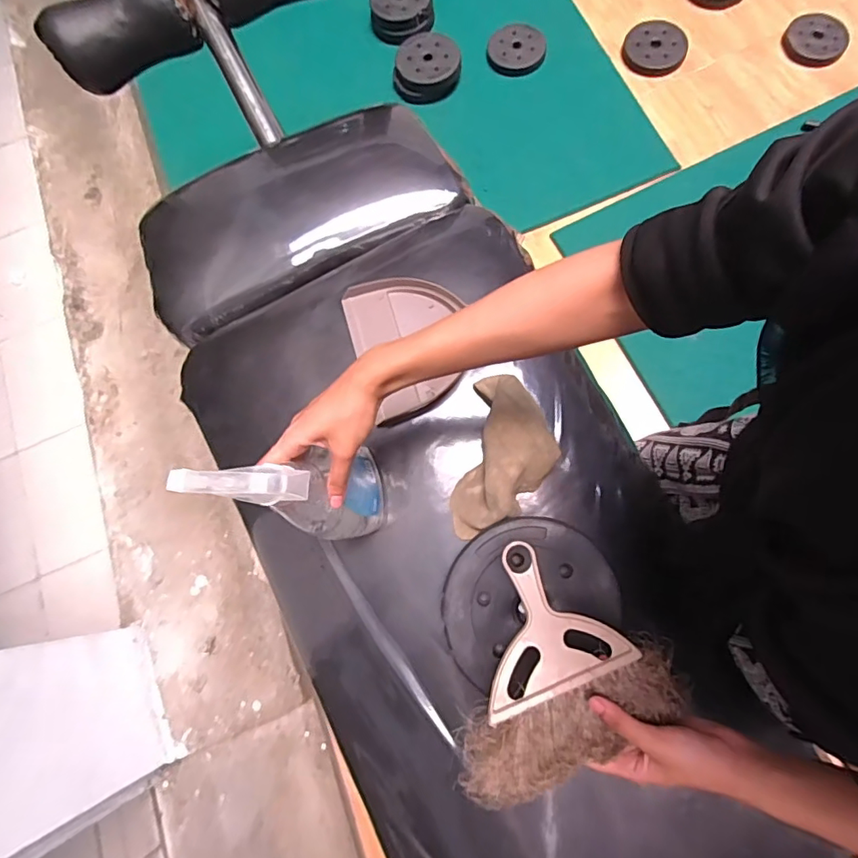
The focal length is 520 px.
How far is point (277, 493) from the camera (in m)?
0.413
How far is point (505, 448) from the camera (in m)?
0.514
